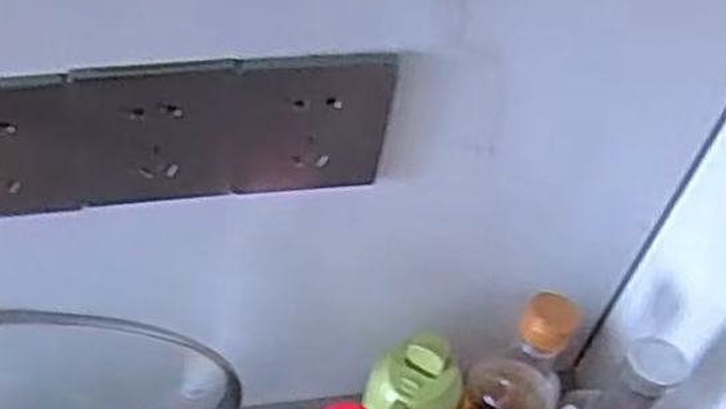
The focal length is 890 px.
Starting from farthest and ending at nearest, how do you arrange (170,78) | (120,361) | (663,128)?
(663,128)
(120,361)
(170,78)

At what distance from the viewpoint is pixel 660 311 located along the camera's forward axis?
66.2 cm

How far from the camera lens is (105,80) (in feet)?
1.460

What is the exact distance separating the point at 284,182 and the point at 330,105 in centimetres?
5.9

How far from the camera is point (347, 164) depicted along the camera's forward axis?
1.721ft

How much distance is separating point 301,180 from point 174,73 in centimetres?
11.1

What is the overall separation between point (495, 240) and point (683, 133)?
159mm

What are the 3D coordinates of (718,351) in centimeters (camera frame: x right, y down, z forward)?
(23.0, 9.8, 61.3)

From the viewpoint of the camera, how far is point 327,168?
52.3 cm

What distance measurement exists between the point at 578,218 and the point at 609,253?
37 mm

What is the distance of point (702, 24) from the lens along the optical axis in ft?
2.326

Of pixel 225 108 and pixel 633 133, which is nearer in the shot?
pixel 225 108

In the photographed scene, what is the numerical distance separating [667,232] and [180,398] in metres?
0.358

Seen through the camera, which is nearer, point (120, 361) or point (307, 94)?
point (307, 94)

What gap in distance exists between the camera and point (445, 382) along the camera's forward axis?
606 mm

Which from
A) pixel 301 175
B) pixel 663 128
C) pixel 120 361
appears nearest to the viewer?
pixel 301 175

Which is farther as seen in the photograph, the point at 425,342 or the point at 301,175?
the point at 425,342

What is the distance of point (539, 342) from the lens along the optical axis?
587 millimetres

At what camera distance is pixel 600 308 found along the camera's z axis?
2.430 ft

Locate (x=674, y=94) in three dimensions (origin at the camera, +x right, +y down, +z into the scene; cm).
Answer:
(23.1, -8.0, 72.3)

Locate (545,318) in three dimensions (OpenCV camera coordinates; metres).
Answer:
(0.114, 0.073, 0.584)

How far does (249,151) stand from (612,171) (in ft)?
1.153

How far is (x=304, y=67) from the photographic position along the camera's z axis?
1.550 feet
